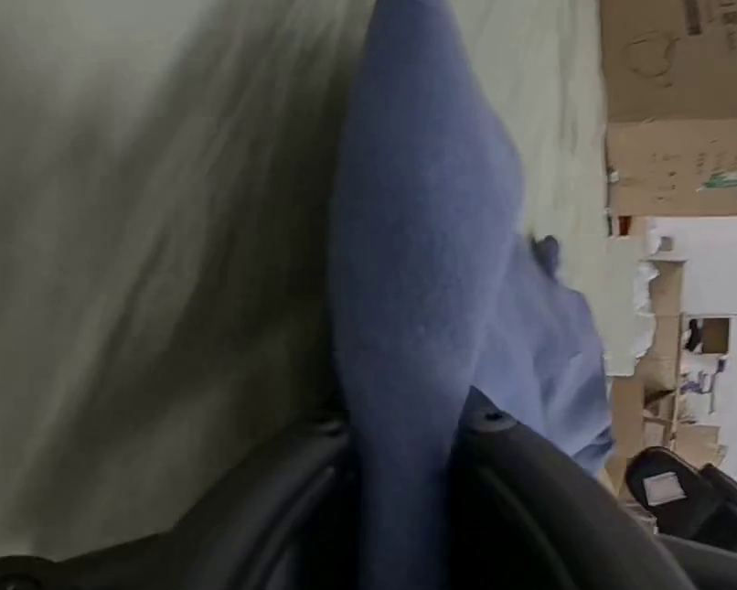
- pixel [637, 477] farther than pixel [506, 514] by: 19.6 centimeters
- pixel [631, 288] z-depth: 95.0 centimeters
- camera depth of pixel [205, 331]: 12.3 centimeters
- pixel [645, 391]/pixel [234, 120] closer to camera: pixel [234, 120]
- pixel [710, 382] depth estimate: 263.0 centimeters
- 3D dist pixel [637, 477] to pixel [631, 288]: 77.7 centimeters
